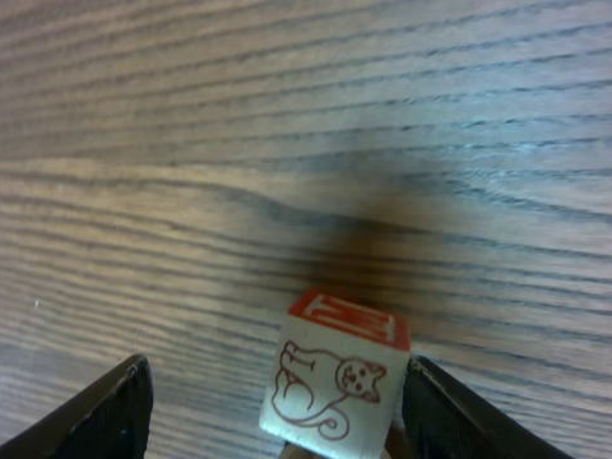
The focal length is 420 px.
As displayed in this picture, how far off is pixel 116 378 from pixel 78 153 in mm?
98

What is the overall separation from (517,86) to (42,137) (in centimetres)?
15.7

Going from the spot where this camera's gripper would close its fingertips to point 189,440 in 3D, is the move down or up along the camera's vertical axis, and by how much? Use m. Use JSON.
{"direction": "down", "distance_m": 0.039}

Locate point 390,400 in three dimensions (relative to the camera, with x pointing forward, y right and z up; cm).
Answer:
(9.5, 1.9, -3.9)

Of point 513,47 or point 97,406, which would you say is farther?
point 513,47

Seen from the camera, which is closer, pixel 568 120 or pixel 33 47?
pixel 568 120

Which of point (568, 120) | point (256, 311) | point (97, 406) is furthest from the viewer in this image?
point (256, 311)

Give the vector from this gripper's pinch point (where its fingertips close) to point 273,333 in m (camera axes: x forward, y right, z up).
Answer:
(0.037, -0.003, 0.001)

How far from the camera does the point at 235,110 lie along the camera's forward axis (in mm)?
130

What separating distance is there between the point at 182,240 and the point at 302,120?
2.18 inches

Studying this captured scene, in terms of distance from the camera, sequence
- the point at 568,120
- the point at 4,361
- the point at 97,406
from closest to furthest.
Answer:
the point at 97,406
the point at 568,120
the point at 4,361

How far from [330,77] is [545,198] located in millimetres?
67

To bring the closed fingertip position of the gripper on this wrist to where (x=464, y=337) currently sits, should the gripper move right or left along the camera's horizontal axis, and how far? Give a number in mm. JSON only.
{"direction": "right", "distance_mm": 52}

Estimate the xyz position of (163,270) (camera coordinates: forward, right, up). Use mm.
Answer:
(138, -49, -14)

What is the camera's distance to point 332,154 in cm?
12.4

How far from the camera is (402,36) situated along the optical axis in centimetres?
11.8

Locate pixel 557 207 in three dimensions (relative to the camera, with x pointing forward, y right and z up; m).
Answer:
(0.113, 0.066, 0.006)

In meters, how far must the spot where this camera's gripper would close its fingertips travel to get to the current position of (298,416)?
0.012

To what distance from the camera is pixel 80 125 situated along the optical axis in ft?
0.467

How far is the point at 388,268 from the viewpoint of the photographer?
12.3 centimetres

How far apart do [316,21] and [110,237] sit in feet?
0.326

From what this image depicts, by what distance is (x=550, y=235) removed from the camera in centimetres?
11.3

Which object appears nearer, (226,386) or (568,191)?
(568,191)

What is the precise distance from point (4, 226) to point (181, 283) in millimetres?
80

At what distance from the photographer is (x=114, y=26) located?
137 millimetres

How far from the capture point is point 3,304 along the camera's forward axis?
15.4 centimetres

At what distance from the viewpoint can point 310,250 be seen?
12.7 centimetres
